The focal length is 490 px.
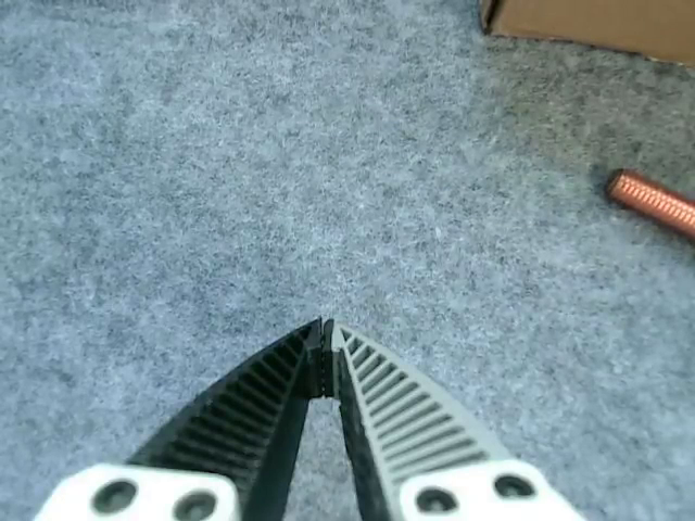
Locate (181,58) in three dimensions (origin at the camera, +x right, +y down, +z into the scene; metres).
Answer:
(-0.051, -0.062, 0.151)

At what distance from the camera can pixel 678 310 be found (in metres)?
0.138

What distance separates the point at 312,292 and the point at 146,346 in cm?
5.0

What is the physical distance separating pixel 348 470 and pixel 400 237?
0.067 m

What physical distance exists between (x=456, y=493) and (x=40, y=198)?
14.2cm

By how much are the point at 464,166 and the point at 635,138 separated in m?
0.051

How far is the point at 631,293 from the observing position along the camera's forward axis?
0.139 meters

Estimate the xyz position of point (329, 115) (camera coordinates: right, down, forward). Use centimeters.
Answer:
(-0.5, -4.4, 14.8)

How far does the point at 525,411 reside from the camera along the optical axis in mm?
136

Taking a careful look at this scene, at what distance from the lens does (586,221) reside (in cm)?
14.2

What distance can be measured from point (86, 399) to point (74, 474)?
0.068 ft

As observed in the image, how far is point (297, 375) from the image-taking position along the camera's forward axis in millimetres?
108

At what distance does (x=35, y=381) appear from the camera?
14.2 centimetres

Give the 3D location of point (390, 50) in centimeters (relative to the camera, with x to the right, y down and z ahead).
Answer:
(1.3, -6.4, 15.0)

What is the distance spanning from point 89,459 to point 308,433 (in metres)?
0.063

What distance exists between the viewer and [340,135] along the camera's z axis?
5.78 inches

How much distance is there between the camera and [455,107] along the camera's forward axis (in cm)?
14.7

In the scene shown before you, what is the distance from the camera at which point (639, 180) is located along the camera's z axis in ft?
0.447
